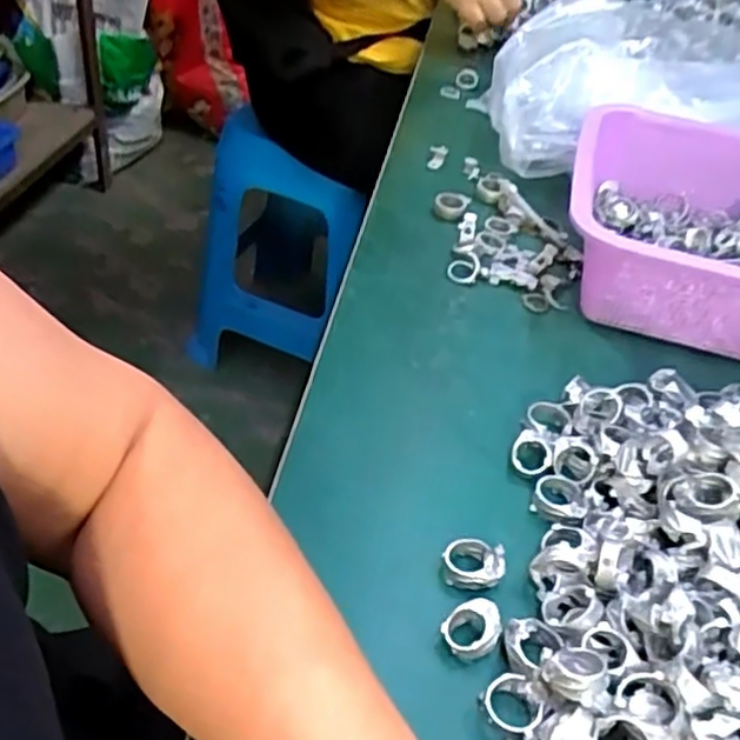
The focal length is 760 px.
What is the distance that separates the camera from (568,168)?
67.0cm

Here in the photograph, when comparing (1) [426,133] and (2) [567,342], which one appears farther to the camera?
(1) [426,133]

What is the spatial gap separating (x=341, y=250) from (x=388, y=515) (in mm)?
870

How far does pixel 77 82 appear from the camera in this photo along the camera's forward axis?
5.804 ft

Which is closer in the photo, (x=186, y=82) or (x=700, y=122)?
(x=700, y=122)

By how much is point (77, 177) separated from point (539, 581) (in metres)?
1.910

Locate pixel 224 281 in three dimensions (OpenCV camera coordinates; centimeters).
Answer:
(-26.9, -15.9, 141.0)

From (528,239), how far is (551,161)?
0.096 meters

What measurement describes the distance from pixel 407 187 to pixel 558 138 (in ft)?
0.423

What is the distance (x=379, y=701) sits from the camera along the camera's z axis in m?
0.261

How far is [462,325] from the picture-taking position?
1.700 ft

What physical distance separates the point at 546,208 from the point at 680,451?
0.990ft

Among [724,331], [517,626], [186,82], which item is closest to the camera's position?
[517,626]

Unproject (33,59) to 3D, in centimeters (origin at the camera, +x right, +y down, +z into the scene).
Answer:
(-73.3, -67.0, 170.9)

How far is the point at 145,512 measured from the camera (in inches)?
11.23

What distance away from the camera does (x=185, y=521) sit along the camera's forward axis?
11.15 inches

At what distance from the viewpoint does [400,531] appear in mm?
396

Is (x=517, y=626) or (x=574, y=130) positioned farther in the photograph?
(x=574, y=130)

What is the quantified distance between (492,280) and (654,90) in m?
0.230

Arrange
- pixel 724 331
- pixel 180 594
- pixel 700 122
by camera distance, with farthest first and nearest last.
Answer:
pixel 700 122 → pixel 724 331 → pixel 180 594

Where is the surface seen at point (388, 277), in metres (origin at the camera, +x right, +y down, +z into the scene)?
(0.013, -0.065, 0.551)

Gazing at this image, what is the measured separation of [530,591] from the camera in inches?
14.64

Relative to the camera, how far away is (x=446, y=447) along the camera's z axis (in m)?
0.440
